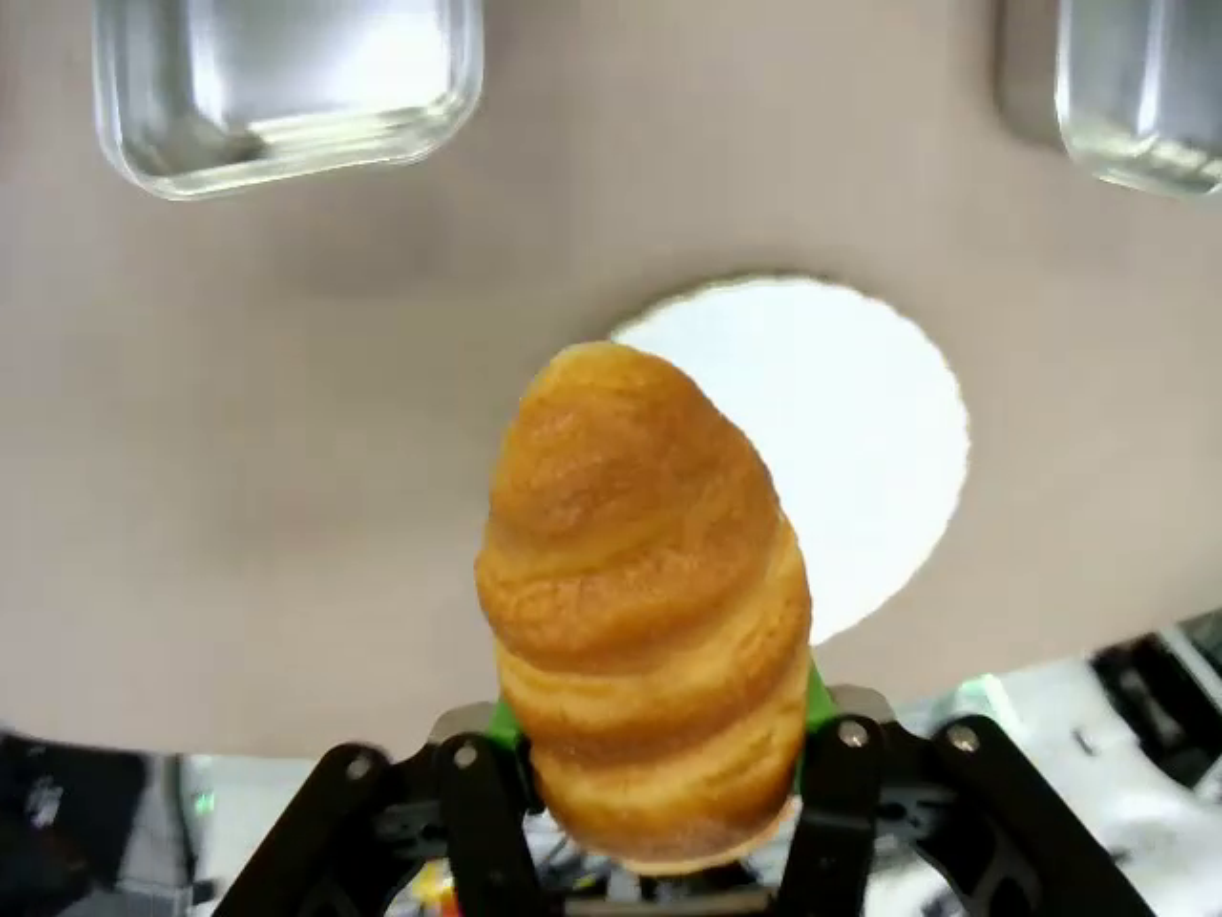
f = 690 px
point-to-point distance the bread at (642, 577)–the round white plate at (842, 392) = 240 millimeters
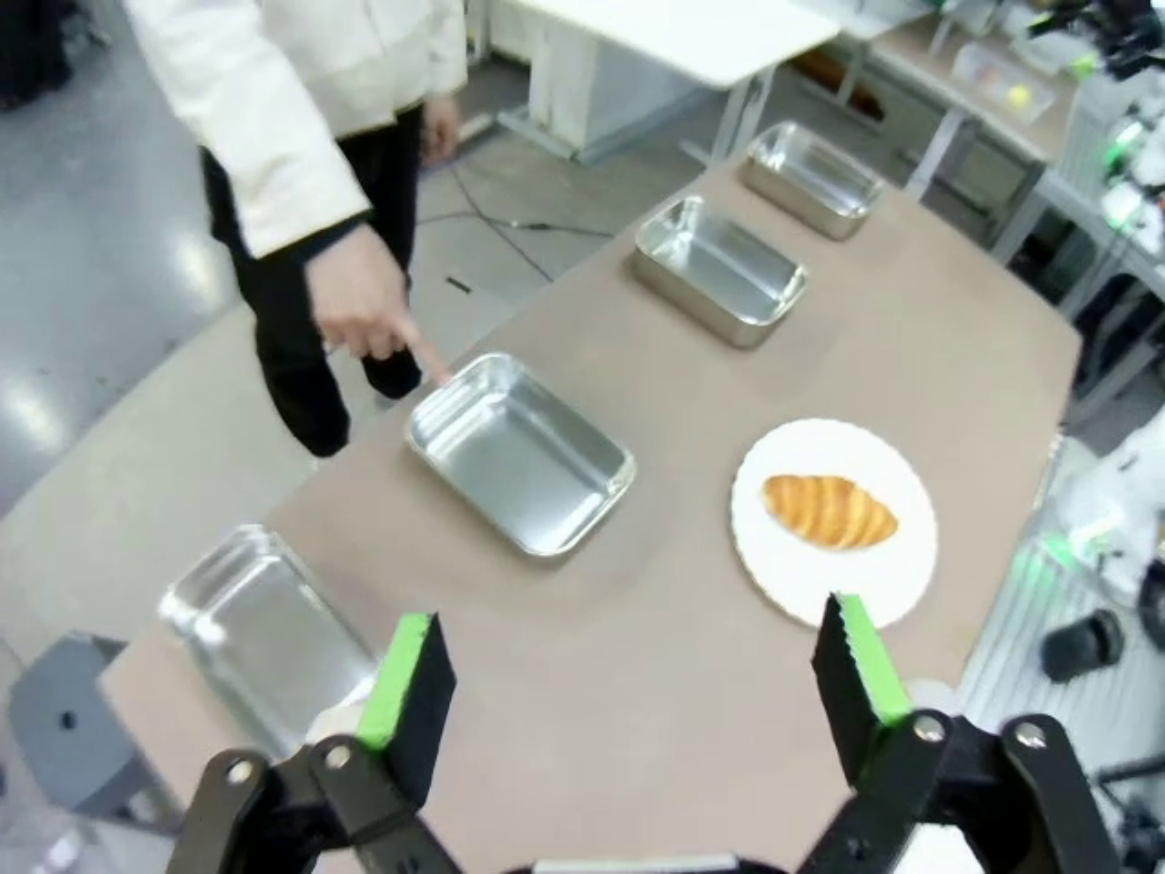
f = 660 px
point-to-point distance the container at (738, 264)–the golden-brown croissant at (827, 510) = 339 millimeters
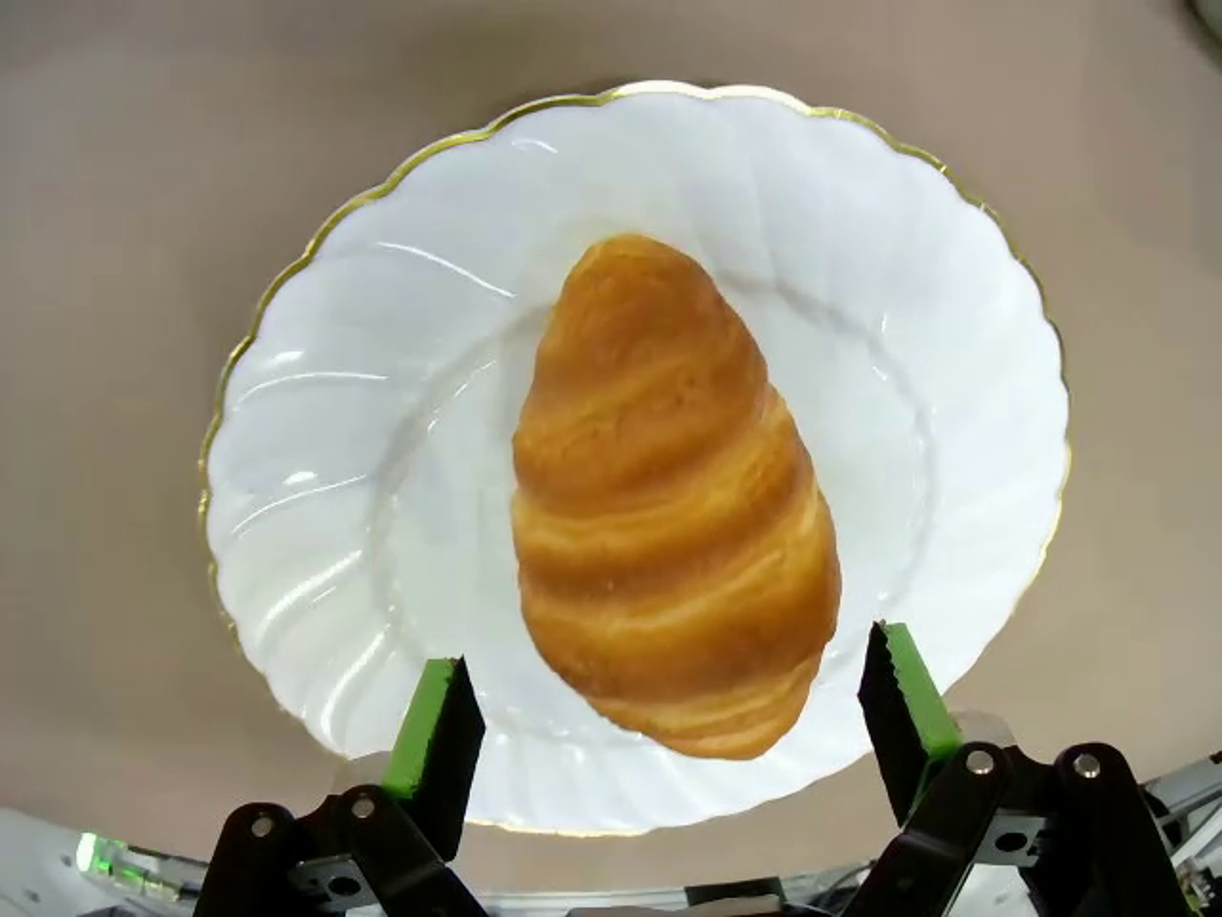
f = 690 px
point-to-point distance the round white plate at (358, 467)–the bread at (676, 539) = 69 millimeters
